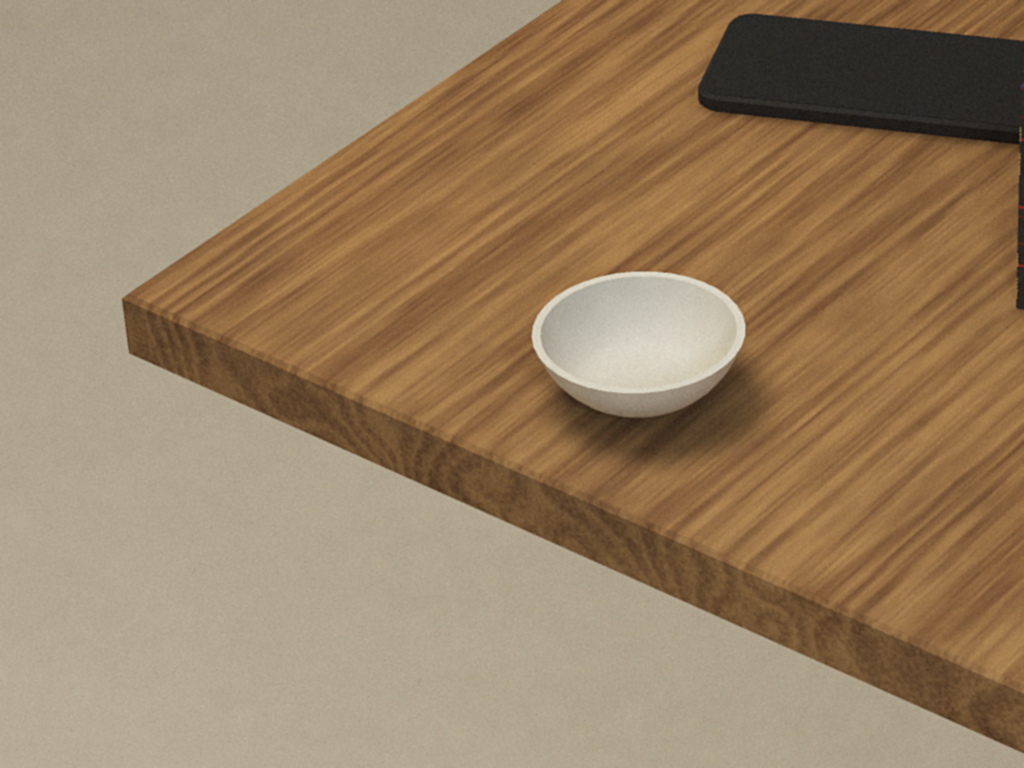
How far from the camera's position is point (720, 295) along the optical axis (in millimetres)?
1491

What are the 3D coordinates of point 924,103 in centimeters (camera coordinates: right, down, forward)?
(16.7, -11.4, 162.7)

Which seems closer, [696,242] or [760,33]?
[696,242]

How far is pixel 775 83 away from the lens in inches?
64.82

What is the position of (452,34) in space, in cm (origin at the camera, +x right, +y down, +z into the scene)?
(-4.7, -27.8, 319.8)

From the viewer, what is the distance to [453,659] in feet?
8.39

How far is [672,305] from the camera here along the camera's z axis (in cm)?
150.4

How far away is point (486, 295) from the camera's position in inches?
60.86

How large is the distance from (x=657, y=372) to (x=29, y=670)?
3.790 feet

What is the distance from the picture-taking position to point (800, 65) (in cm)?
165.7

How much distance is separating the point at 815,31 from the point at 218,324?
0.30 m

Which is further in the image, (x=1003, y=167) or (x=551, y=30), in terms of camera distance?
(x=551, y=30)

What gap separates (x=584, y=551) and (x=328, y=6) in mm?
1838

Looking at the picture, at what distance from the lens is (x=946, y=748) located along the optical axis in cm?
246.2

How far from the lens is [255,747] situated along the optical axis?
8.194ft

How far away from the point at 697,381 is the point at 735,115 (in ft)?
0.74

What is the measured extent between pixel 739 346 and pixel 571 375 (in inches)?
2.48

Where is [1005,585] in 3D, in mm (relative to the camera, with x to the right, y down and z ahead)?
(170, 69, 1383)

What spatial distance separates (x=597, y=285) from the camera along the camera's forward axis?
150.3 cm

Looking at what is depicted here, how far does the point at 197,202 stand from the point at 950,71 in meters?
1.43
